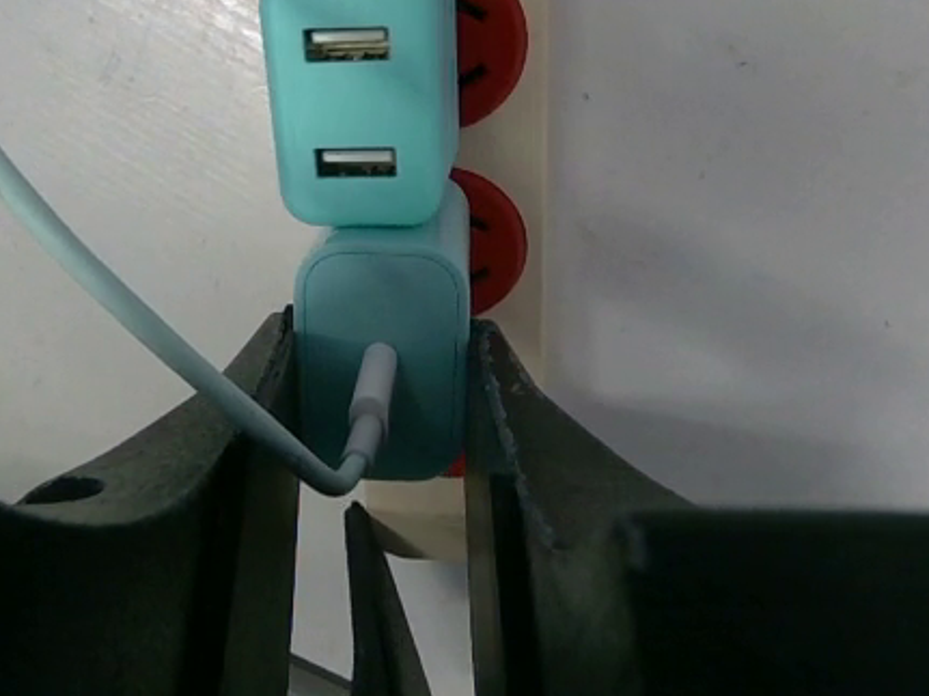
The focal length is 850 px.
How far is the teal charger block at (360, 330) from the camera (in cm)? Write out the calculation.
Actual size ≈ 2.7 cm
Opposite edges: (296, 330), (468, 330)
Size in the image = 468 − 296 = 172 px
Distance = focal length × actual size ÷ size in the image = 850 × 2.7 ÷ 172 = 13.3 cm
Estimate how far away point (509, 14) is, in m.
0.158
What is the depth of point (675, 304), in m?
0.213
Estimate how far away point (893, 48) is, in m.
0.181
